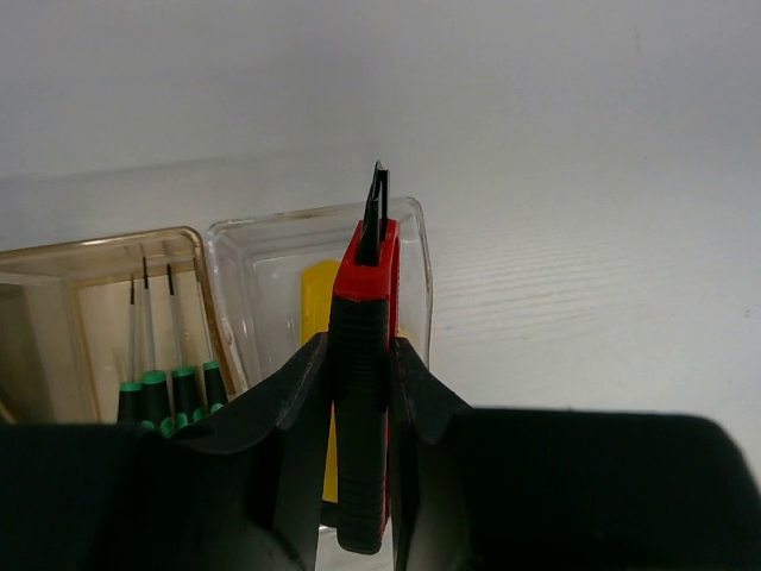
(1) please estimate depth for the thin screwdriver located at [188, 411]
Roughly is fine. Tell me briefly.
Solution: Depth: 21 cm.
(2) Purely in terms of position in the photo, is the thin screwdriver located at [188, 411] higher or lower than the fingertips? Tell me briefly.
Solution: The thin screwdriver located at [188, 411] is lower in the photo.
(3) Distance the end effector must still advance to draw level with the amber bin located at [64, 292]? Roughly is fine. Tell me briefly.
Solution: The amber bin: 5 cm.
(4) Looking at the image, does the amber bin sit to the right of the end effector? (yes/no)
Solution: no
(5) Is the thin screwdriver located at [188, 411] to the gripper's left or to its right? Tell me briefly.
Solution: Left, judging by the image.
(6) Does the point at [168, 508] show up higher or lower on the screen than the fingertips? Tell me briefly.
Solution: The point at [168, 508] is lower in the picture.
